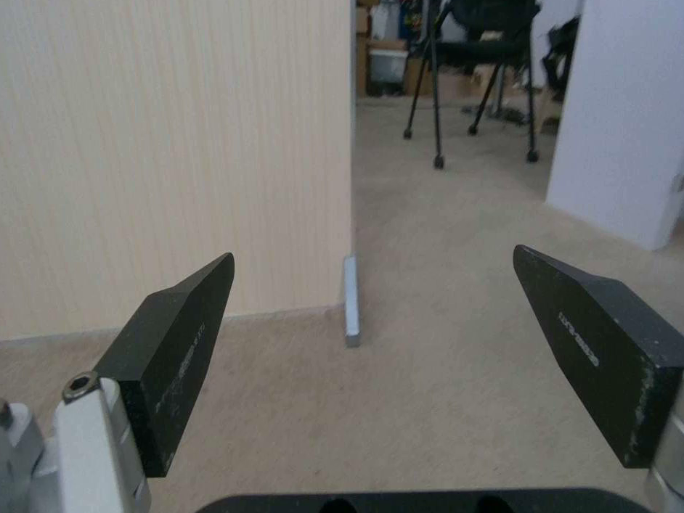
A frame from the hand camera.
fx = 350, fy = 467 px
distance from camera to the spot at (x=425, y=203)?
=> 1431 mm
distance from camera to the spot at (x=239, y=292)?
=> 890 mm
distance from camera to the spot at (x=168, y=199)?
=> 782 mm
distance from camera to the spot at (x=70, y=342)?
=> 851 mm
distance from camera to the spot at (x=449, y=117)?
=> 2583 mm
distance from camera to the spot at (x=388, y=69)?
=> 3348 mm
